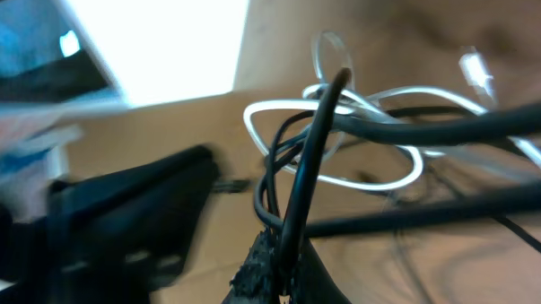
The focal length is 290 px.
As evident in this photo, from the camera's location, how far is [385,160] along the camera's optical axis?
0.29 m

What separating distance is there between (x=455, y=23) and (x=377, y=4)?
0.281 ft

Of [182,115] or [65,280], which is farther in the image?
[182,115]

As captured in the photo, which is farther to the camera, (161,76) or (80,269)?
(161,76)

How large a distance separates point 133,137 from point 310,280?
1061 millimetres

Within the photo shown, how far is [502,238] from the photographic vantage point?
0.19 m

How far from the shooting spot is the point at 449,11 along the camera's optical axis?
0.19 meters

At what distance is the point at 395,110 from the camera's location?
26.6 cm

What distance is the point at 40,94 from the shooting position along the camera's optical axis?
0.95 meters

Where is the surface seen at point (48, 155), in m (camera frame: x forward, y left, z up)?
(0.943, 0.718, -0.012)

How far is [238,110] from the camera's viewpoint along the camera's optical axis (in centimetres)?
100.4

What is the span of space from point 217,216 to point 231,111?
388 mm

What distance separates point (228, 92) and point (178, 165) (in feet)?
3.25

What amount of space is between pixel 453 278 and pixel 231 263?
2.730ft

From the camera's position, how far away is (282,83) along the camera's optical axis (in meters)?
0.54

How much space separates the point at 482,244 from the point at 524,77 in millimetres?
119

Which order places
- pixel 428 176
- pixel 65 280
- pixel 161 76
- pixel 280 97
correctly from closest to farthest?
pixel 65 280 → pixel 428 176 → pixel 280 97 → pixel 161 76

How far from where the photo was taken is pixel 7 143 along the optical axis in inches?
36.58

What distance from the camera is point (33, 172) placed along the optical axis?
3.026 ft

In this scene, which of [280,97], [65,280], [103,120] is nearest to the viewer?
[65,280]

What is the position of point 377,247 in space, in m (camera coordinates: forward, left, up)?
(0.342, -0.126, -0.113)

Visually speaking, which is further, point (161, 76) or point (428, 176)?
point (161, 76)

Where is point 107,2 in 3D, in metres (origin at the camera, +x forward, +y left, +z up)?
(0.579, 0.328, 0.301)
